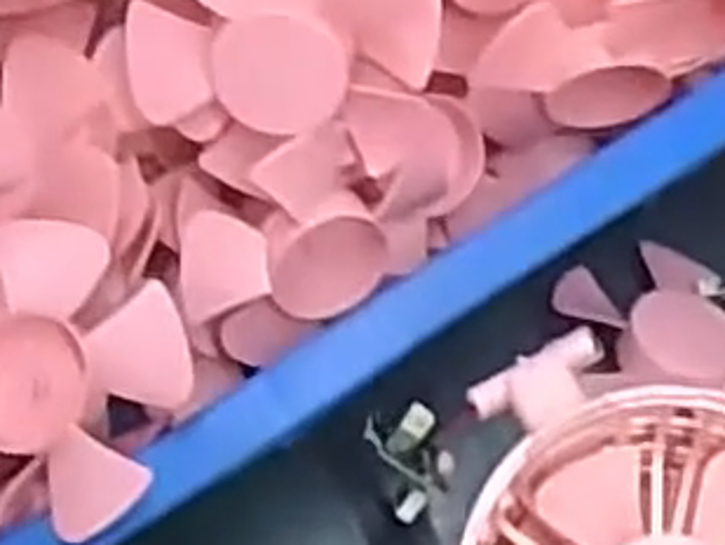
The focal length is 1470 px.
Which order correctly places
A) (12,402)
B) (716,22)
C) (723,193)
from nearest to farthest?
(12,402) → (716,22) → (723,193)

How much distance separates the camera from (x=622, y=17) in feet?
1.173

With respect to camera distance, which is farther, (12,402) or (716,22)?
(716,22)

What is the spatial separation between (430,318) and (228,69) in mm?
78

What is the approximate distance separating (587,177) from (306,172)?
0.073 m

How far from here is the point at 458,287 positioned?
36.5 cm

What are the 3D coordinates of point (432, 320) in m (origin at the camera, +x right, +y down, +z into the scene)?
(0.017, 0.012, 0.361)

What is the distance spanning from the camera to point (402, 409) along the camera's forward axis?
14.18 inches

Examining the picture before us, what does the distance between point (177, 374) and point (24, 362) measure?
0.128 feet

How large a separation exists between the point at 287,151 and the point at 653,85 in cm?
10.4

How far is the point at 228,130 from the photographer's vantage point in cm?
35.7

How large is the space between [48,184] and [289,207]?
0.057m

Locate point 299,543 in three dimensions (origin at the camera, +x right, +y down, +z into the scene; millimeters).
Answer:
(-17, 75, 405)

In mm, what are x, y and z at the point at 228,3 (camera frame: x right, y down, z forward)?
(-30, -61, 336)

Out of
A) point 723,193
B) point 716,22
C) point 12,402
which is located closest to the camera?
point 12,402

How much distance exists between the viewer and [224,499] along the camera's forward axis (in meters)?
0.411

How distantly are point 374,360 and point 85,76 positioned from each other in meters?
0.103

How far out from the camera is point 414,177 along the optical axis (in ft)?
1.218

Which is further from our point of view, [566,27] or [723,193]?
[723,193]

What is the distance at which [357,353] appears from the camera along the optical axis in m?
0.357

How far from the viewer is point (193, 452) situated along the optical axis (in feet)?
1.125

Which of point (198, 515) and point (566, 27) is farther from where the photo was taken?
point (198, 515)

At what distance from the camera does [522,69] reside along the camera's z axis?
36.9 centimetres
